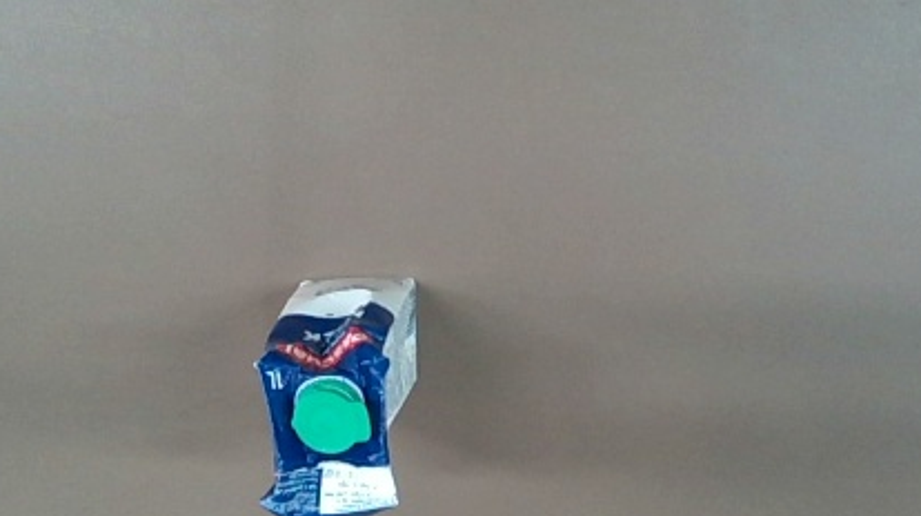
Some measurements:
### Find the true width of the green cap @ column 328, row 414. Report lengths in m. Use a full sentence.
Edge to edge, the green cap @ column 328, row 414 spans 0.034 meters.

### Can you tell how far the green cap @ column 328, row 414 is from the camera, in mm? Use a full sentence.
The green cap @ column 328, row 414 sits 374 millimeters from the camera.

